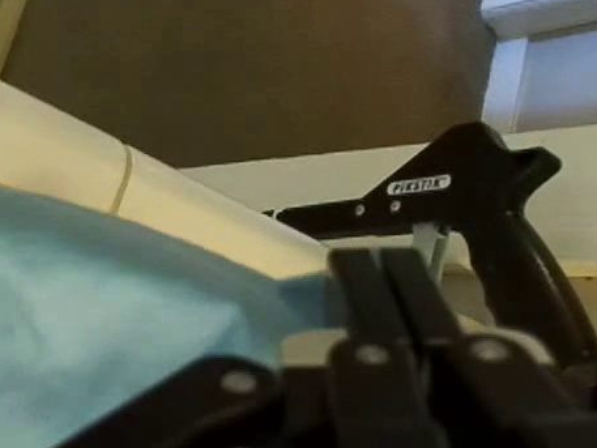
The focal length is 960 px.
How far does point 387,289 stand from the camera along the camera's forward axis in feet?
0.50

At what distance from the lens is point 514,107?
2.22 metres

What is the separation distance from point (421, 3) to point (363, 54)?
0.23 meters

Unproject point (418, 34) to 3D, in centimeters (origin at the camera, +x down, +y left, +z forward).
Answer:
(-40.7, -25.3, 207.2)

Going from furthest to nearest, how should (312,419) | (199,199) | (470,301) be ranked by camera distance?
(470,301) > (199,199) > (312,419)

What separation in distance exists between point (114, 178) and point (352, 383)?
0.29 m

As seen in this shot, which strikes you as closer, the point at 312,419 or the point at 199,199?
the point at 312,419

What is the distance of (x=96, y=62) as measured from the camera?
147.0 centimetres

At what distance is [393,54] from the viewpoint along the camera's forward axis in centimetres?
201.1

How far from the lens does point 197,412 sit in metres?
0.11

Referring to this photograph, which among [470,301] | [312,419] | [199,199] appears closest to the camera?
[312,419]

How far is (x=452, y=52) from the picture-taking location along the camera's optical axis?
2159 millimetres

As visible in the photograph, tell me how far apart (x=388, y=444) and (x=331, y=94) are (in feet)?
5.86

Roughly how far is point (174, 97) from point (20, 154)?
123.1cm

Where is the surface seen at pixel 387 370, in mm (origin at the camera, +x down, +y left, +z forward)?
(19, -11, 126)

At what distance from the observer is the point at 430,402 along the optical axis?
0.13 meters

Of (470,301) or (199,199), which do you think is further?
(470,301)

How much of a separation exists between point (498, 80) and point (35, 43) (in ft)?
3.99

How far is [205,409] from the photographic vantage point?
11.4cm

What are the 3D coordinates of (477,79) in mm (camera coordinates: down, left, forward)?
(-333, -404, 2226)

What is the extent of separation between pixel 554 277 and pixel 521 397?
0.35 m

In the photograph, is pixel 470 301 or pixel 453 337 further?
pixel 470 301

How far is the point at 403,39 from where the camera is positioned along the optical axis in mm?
2034
